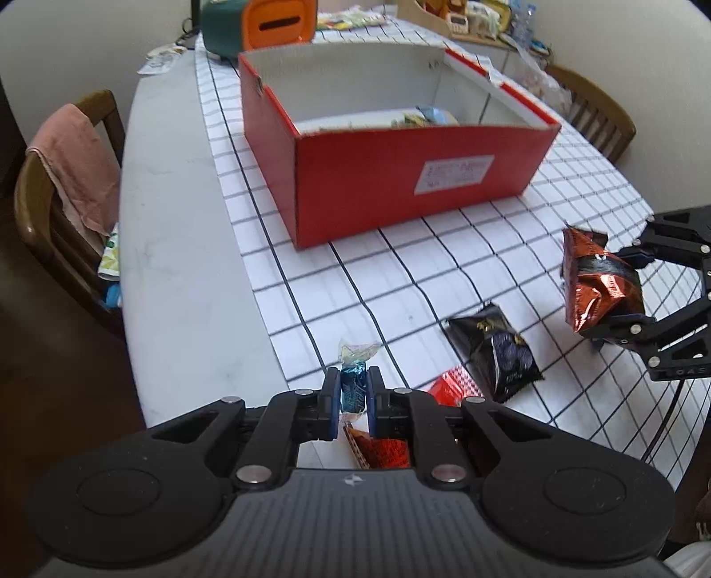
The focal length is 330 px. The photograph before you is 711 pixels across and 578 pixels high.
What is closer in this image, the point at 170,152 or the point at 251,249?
the point at 251,249

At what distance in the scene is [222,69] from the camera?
18.31 inches

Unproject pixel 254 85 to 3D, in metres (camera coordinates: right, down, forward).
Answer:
(-0.088, -0.190, 0.247)

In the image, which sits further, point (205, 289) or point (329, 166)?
point (205, 289)

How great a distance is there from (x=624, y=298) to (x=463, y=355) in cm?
12.8

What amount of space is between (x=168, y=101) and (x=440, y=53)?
42.0 centimetres

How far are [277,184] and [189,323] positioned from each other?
0.133 meters

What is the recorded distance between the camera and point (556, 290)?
28.2 centimetres

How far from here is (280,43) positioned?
1.577ft

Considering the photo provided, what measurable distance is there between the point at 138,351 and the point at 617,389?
41.3 centimetres

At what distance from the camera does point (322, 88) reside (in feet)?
1.146

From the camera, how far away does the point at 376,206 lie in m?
0.260

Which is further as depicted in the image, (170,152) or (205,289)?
(170,152)

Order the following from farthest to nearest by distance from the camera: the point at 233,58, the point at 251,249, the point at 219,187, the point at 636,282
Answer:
the point at 233,58, the point at 219,187, the point at 251,249, the point at 636,282

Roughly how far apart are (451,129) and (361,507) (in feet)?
0.767

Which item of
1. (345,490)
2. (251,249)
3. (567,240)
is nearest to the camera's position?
(345,490)

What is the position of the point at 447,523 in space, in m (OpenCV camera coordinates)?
(0.017, 0.039, 0.046)

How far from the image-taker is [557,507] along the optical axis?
43mm

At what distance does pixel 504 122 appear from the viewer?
0.325 m

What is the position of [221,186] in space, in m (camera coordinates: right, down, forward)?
(-0.132, -0.111, 0.305)

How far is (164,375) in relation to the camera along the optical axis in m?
0.205

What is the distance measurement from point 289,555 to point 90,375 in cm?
128.3

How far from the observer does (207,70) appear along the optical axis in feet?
1.476
